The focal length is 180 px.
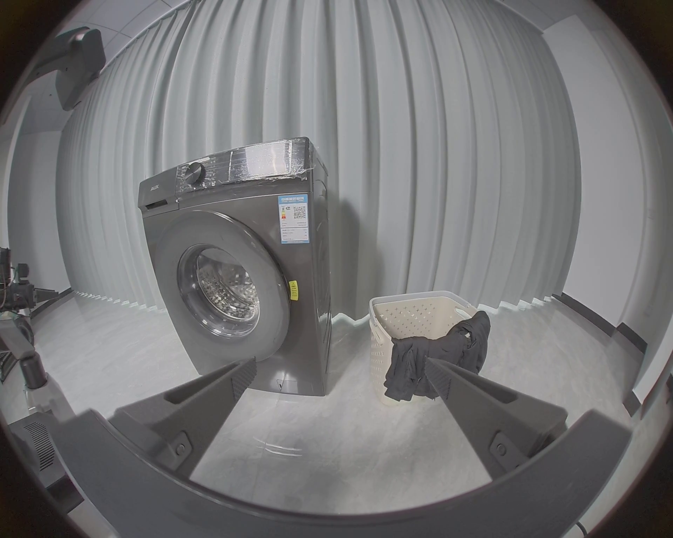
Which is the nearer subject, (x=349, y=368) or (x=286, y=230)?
(x=286, y=230)

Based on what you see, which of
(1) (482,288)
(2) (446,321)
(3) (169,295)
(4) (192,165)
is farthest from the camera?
(1) (482,288)

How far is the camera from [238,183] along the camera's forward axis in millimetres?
363

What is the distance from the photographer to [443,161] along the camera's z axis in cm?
77.8

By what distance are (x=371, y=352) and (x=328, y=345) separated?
0.191 m

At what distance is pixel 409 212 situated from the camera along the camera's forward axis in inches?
33.87

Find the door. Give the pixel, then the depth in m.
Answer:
(221,283), 0.545 m

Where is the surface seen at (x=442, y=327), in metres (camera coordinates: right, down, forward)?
(0.464, 0.259, 0.713)

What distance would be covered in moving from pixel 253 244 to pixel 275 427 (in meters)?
0.619

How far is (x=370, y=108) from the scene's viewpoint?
72.6cm

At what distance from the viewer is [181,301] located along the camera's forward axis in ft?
1.543

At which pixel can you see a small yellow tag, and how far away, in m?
(293, 290), 0.453 m

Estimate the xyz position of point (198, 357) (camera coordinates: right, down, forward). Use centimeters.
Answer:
(-56.7, 36.3, 58.7)

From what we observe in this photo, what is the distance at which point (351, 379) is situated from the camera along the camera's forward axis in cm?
70.1

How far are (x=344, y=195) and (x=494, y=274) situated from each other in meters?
1.142

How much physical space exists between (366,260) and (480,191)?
81.6 cm

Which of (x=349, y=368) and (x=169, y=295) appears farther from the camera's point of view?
(x=349, y=368)

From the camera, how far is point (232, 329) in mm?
523

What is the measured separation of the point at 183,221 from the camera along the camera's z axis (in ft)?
1.219
